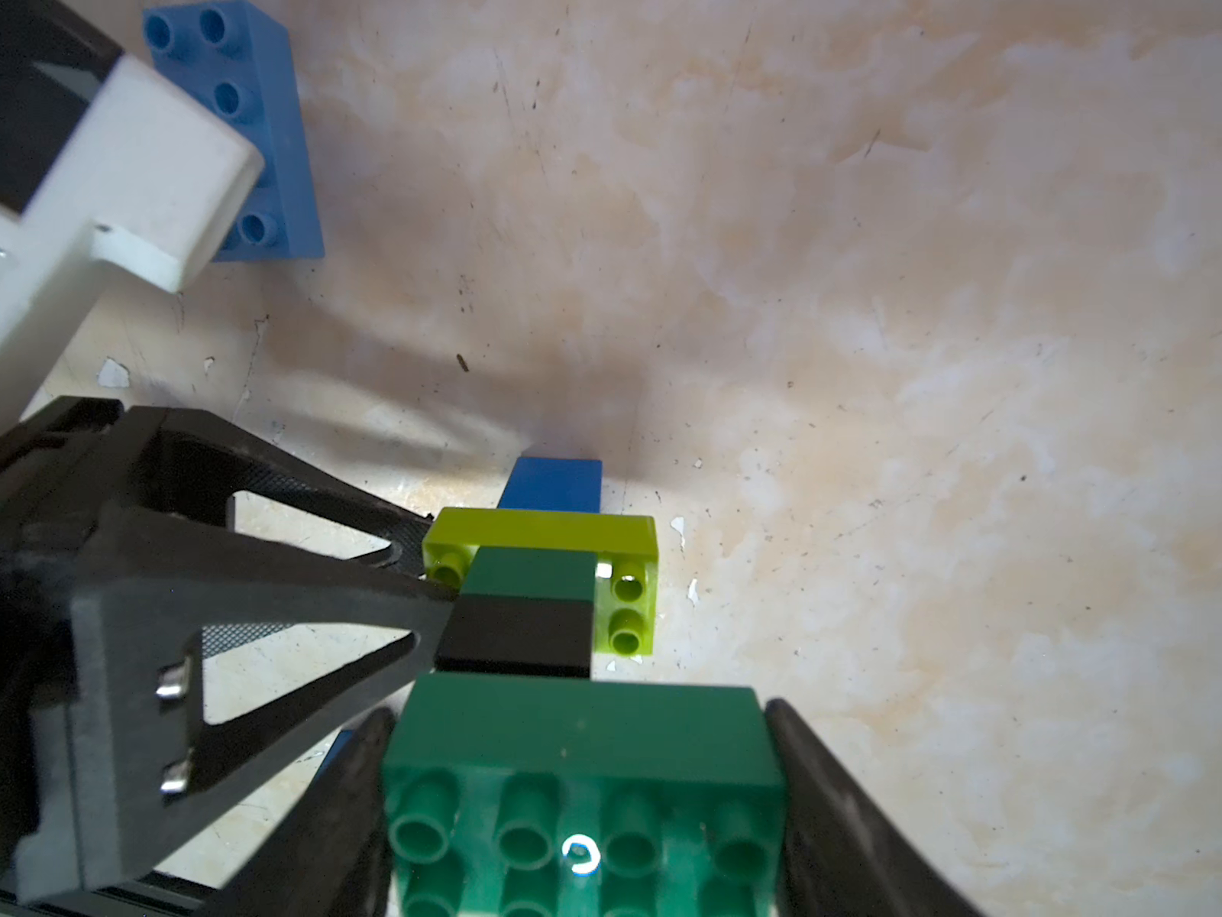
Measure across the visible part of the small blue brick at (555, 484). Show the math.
Actual size ~ 3.2 cm
Edge pixels: (507, 482), (601, 486)
Size in pixels = sqrt((601 - 507)**2 + (486 - 482)**2) = 94 px
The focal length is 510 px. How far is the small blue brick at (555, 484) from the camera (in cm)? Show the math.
Depth = focal length * actual size / size in pixels = 510 * 3.2 / 94 = 17.4 cm
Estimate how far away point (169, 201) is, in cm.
8.5
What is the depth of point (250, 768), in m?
0.111
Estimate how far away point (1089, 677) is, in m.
0.201
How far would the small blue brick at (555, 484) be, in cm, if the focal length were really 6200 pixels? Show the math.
Depth = focal length * actual size / size in pixels = 6200 * 3.2 / 94 = 211.1 cm
